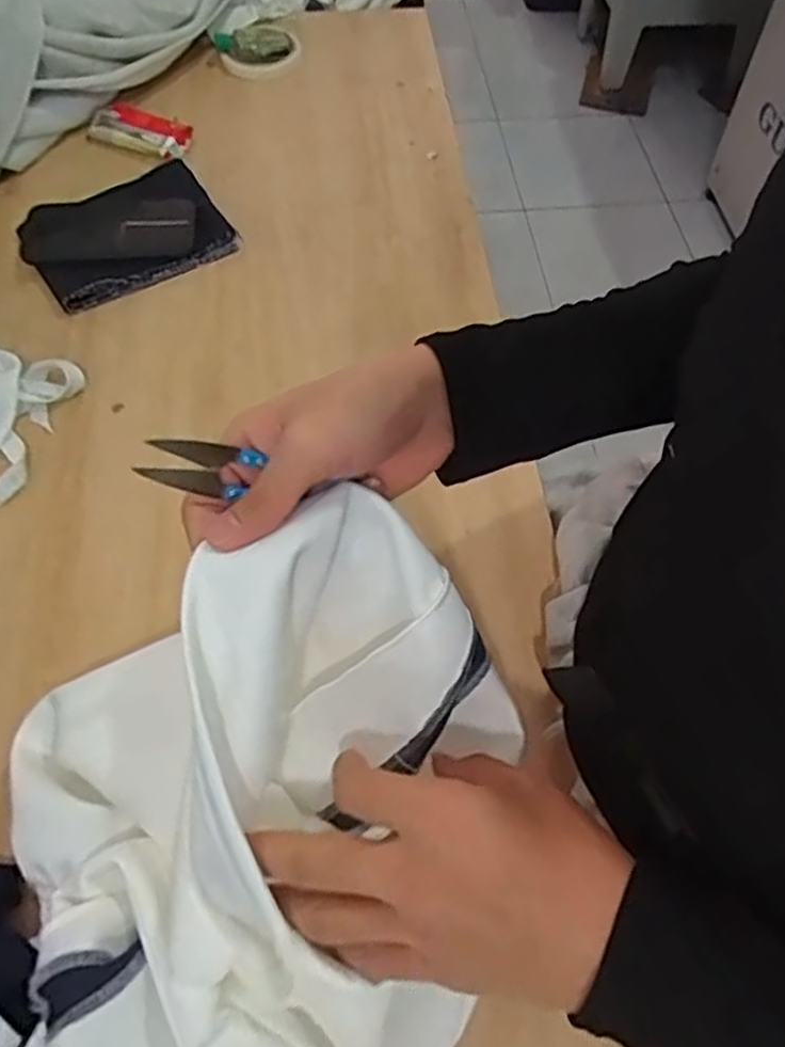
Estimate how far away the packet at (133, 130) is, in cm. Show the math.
Edges: (92, 117), (189, 148)
Actual size ≈ 10.9 cm
Size in pixels = √((189 - 92)² + (148 - 117)²) = 102 px
Focal length ≈ 750 px
Depth = focal length × actual size / size in pixels = 750 × 10.9 / 102 = 80.1 cm
